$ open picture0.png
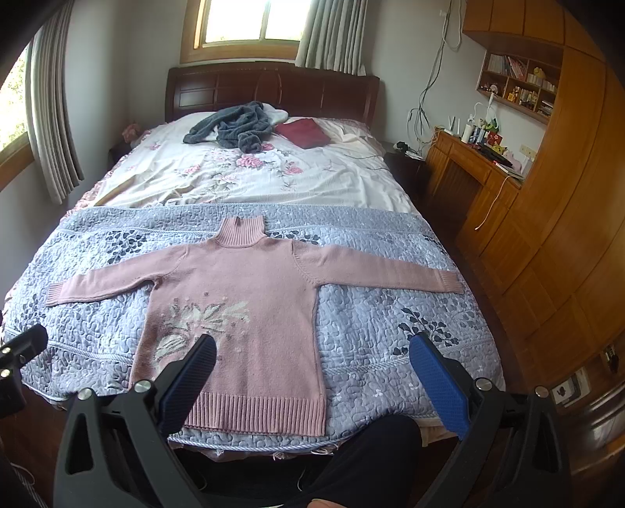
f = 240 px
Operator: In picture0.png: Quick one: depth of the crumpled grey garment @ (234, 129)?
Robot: 121.8 cm
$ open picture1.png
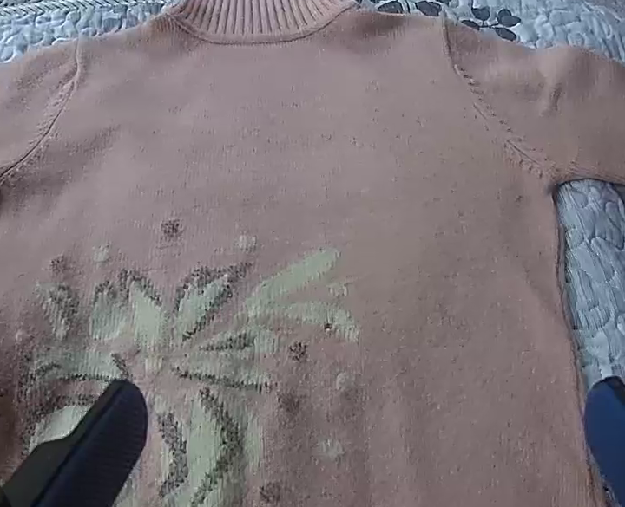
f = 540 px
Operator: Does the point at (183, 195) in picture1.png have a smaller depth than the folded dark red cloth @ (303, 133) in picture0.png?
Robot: Yes
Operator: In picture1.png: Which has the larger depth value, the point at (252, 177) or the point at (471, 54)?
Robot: The point at (471, 54)
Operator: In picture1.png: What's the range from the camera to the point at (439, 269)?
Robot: 35.2 cm
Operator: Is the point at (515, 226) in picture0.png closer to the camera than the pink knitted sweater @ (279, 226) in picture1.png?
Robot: No
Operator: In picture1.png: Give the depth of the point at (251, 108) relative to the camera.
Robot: 41.6 cm
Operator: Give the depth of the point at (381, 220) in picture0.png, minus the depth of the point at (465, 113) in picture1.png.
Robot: 47.3 cm
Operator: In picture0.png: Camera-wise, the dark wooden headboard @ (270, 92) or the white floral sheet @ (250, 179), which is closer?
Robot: The white floral sheet
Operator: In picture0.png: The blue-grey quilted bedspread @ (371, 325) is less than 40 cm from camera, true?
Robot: No
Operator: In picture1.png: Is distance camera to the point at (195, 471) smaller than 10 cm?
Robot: No
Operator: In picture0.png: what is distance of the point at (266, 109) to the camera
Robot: 150.7 cm
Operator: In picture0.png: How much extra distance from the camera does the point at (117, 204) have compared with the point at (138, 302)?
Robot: 25.8 cm
